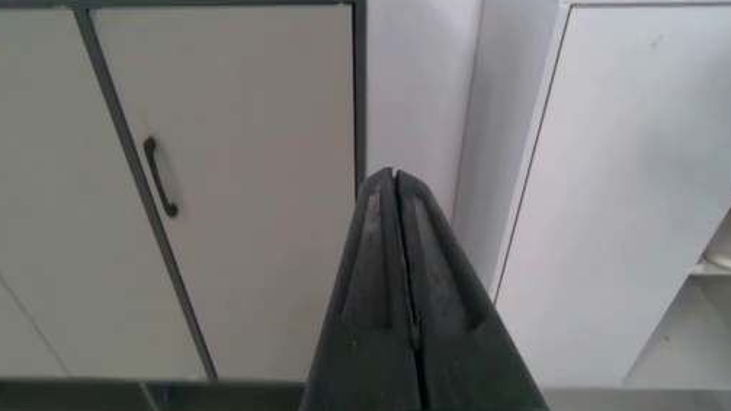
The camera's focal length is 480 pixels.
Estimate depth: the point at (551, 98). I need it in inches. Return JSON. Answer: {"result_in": 13.5}
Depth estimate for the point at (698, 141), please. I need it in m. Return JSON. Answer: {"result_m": 0.368}
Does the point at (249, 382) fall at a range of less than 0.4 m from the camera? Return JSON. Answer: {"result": false}
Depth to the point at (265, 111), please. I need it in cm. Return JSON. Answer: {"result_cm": 36.0}
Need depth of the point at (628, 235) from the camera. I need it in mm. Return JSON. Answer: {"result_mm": 430}
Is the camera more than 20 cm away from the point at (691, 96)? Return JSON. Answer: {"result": true}
